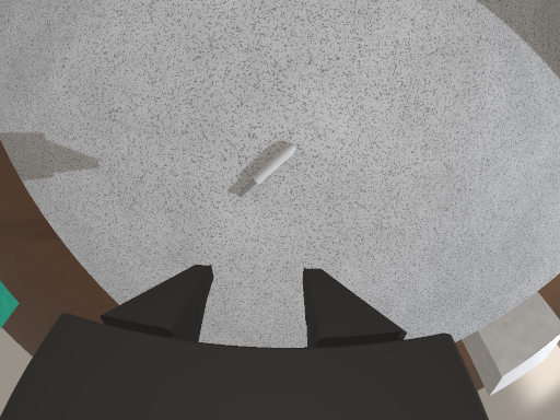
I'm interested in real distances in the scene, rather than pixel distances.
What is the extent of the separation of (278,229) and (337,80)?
120 mm

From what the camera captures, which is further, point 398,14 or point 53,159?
point 53,159

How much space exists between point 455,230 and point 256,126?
0.20 metres

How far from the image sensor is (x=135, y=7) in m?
0.12

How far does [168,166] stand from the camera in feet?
0.59

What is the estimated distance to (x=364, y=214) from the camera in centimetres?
20.0

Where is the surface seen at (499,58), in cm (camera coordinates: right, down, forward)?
(18.0, -12.4, 13.2)

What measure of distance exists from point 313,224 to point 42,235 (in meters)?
1.61

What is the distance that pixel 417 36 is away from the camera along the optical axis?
0.438 feet

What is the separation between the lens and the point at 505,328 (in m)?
0.89

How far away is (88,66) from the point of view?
13.8 centimetres

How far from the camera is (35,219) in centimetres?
97.8

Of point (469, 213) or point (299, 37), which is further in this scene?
point (469, 213)

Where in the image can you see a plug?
(269, 167)

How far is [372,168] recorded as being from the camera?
0.18 m

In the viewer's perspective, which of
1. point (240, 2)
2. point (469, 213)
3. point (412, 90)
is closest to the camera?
point (240, 2)

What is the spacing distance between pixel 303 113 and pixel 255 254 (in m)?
0.12

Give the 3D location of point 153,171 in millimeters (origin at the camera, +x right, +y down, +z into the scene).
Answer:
(-97, -30, 181)
